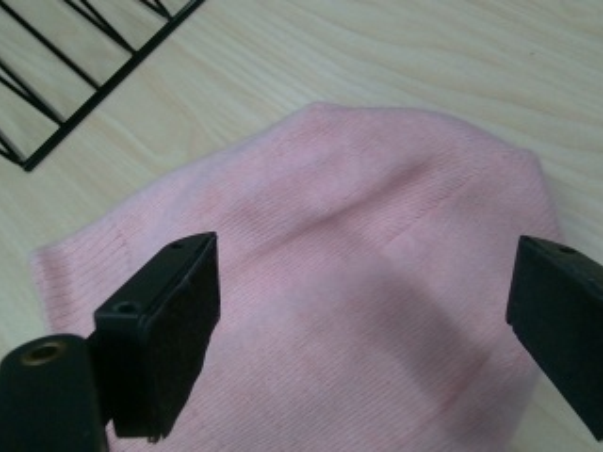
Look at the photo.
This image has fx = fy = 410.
Operator: As seen in the photo, which lies farther from the camera: the spot at (415, 55) or the spot at (387, 174)? Answer in a sentence.
Robot: Depth comparison of the spot at (415, 55) and the spot at (387, 174): the farther is the spot at (415, 55).
Operator: Order the spot at (317, 242) and the spot at (440, 81) by distance to the camera: which is closest? Answer in a sentence.
Robot: Looking at the spot at (317, 242) and the spot at (440, 81), what sits nearer the lens is the spot at (317, 242).
Operator: The spot at (490, 19) — depth? Answer in a sentence.
Robot: The camera sees the spot at (490, 19) at a depth of 8.5 inches.
Operator: What is the depth value of the spot at (532, 51)? Answer in a sentence.
Robot: Looking through the camera, the spot at (532, 51) is about 8.0 inches away.
Operator: How much distance separates the camera from the spot at (291, 108)? Answer in a sentence.
Robot: The camera sees the spot at (291, 108) at a depth of 8.9 inches.
